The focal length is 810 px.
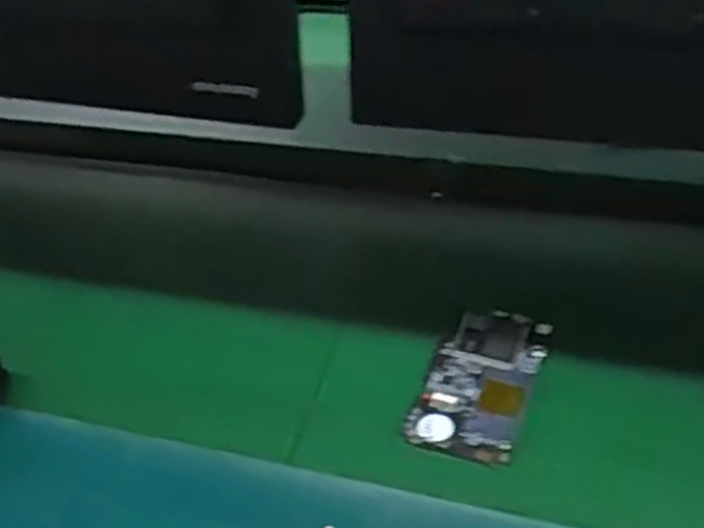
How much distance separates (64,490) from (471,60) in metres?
0.385

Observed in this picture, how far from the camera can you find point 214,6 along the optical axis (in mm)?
613

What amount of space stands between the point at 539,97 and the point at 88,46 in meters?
0.389

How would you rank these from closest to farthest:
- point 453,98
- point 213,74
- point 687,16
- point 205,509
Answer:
1. point 205,509
2. point 687,16
3. point 453,98
4. point 213,74

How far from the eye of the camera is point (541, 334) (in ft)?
1.795

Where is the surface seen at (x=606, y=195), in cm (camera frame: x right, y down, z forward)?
(23.1, -6.2, 75.5)

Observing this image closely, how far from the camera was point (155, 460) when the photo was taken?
0.447 metres

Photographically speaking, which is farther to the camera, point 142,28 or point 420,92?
point 142,28

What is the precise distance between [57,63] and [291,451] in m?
0.441

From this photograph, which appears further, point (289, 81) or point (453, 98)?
point (289, 81)

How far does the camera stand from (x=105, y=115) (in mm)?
737

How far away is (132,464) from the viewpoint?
445 millimetres

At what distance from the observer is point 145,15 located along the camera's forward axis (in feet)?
2.159

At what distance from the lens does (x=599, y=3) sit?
530 mm

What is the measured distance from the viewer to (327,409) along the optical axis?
51.8 centimetres

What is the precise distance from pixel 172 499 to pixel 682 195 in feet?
1.854

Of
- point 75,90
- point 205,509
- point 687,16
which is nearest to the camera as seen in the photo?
point 205,509

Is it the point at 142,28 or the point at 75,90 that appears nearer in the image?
the point at 142,28

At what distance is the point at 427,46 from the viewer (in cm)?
57.5

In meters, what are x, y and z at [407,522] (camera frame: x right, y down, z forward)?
(0.029, 0.137, 0.424)

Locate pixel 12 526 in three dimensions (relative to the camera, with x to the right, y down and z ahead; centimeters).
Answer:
(-18.7, 14.4, 42.7)

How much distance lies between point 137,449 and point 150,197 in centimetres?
37.7

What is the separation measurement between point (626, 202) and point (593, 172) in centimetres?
4.4
